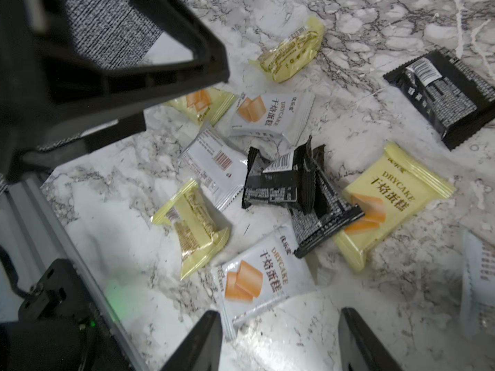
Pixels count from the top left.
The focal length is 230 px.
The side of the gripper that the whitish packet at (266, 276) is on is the left.
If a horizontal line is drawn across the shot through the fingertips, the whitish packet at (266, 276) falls above it.
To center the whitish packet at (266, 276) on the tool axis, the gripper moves 1 cm to the left and 4 cm down.
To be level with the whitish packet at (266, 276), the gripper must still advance 7 cm.
